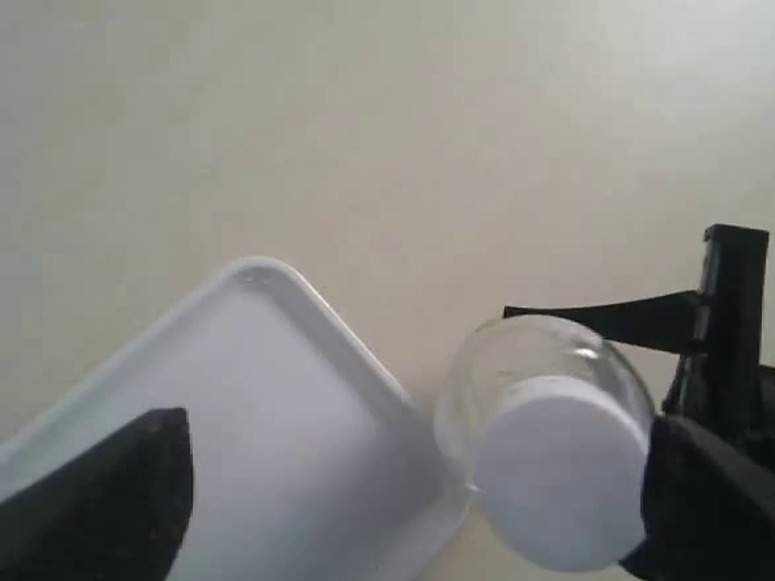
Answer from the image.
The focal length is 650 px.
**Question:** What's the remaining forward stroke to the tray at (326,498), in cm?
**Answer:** 19.8 cm or so.

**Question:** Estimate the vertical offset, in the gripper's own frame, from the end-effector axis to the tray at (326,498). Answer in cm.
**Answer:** Move the gripper 16.5 cm down.

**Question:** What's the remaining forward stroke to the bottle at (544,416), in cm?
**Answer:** 3.1 cm or so.

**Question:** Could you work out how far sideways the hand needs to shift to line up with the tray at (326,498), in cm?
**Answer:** 5.4 cm left.

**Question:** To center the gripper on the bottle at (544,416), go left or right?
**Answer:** Right, that's it.

